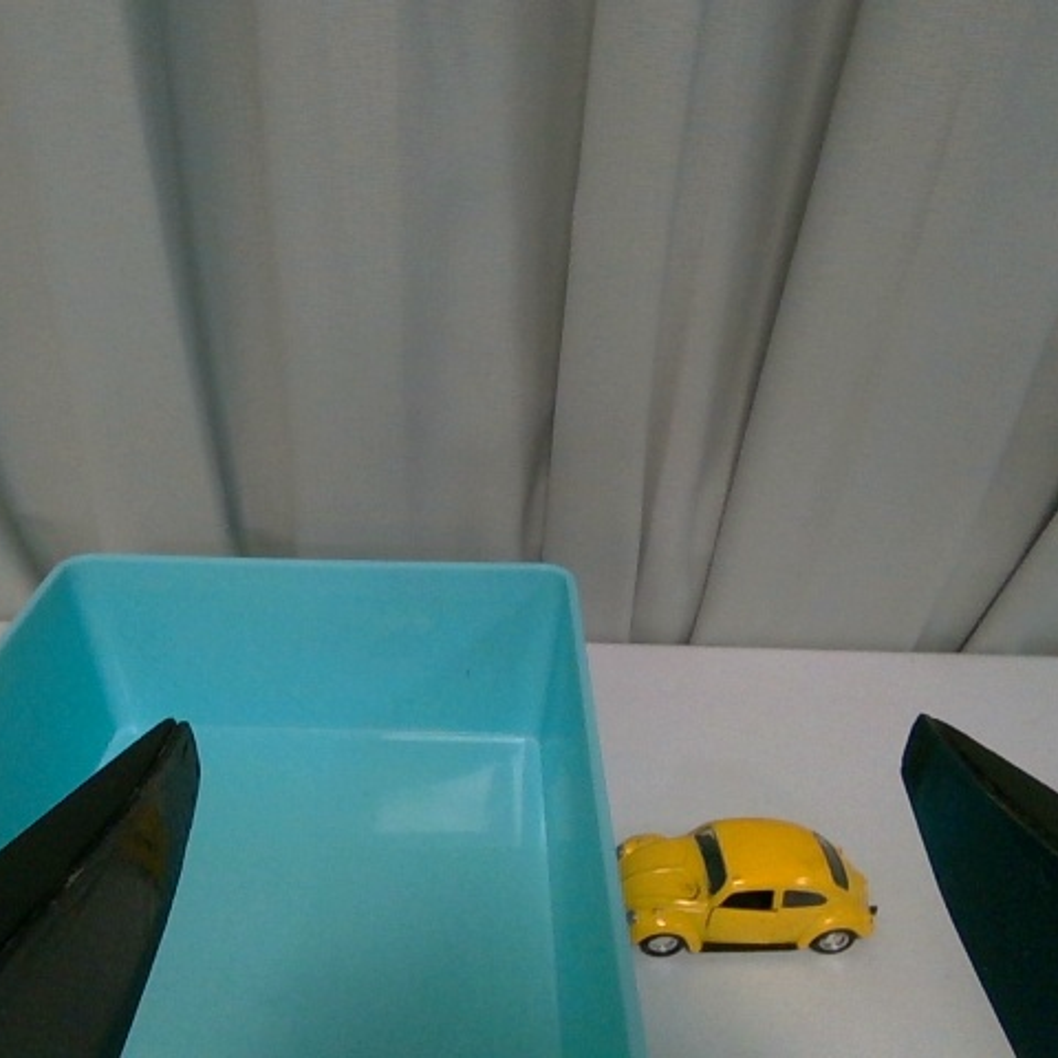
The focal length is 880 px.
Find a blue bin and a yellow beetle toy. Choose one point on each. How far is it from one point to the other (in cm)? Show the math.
Blue bin: pixel (580, 730), depth ~ 32.3 cm
Yellow beetle toy: pixel (746, 889), depth ~ 33.6 cm
Gap in the image plane ~ 9.2 cm
Depth gap = 33.6 - 32.3 = 1.3 cm
Straight-line distance = sqrt(gap in the image plane**2 + depth gap**2) = sqrt(9.2**2 + 1.3**2) = 9.3 cm
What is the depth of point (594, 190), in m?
0.372
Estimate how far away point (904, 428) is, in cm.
43.3
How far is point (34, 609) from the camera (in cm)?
37.7
